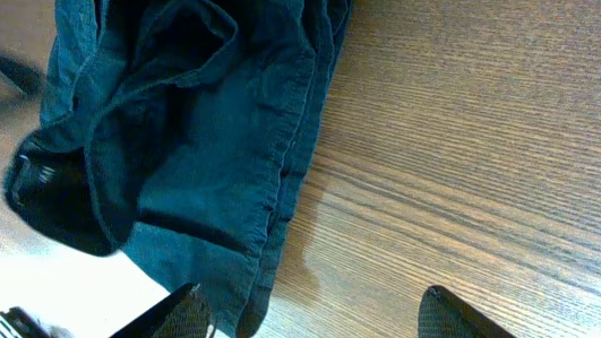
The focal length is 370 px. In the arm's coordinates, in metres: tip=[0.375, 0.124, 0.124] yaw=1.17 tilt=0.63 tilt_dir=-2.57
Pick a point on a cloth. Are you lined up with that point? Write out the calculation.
Cloth: pixel (155, 173)
Where the gripper would land if it went straight down: (434, 211)
Error right in the image: about -0.202 m
Error up in the image: about 0.013 m
Image right, in the arm's axes = (cos(yaw), sin(yaw)) = (cos(1.17), sin(1.17)) = (0.390, 0.921)
Image up, in the arm's axes = (-sin(yaw), cos(yaw)) = (-0.921, 0.390)
Move = error right * image right + error up * image up = -0.202 * (0.390, 0.921) + 0.013 * (-0.921, 0.390) = (-0.091, -0.181) m
Target = tip + move = (0.375, 0.124) + (-0.091, -0.181) = (0.284, -0.057) m
Distance to move = sqrt((-0.091)^2 + (-0.181)^2) = 0.203 m
Lined up (within 0.02 m)? 0.203 >= 0.02, so no
